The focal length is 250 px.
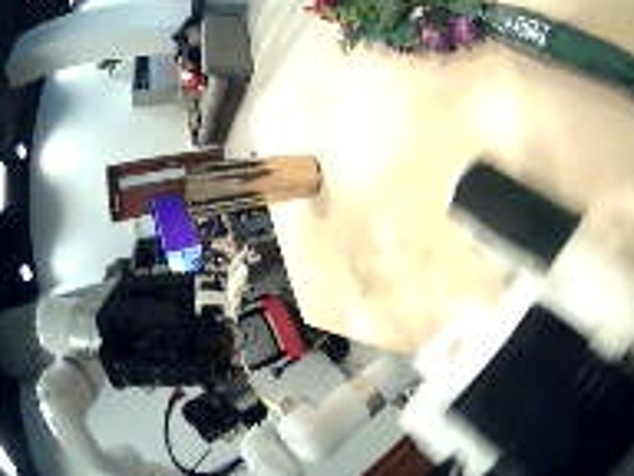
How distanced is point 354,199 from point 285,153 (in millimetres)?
307

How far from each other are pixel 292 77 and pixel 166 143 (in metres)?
3.852

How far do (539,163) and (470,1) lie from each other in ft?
0.648

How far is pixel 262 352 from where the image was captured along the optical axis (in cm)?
196.6

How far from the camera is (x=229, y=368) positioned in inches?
10.34

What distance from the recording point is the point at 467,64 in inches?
9.06

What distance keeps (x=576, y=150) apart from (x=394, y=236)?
0.306 meters

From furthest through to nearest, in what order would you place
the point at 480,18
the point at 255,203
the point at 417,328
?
the point at 255,203 → the point at 417,328 → the point at 480,18

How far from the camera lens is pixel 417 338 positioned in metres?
0.436

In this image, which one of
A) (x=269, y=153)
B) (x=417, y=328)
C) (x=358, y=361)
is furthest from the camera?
(x=358, y=361)

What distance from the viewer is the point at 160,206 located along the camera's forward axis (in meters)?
1.801

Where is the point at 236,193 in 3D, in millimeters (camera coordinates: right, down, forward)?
(-158, -83, 484)

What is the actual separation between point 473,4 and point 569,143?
18.2 cm

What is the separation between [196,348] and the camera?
238 mm

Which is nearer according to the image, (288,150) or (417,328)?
(417,328)

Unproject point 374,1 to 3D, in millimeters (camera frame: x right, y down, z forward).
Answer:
(42, -240, 185)

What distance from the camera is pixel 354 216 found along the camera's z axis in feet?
1.636

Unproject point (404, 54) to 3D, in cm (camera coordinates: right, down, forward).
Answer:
(11.8, -27.9, 30.3)

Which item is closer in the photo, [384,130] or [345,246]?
[384,130]

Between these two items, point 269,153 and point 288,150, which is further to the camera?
point 269,153

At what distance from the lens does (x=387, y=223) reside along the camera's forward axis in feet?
1.395

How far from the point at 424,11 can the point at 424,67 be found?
10.7 centimetres

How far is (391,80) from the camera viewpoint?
1.111 feet
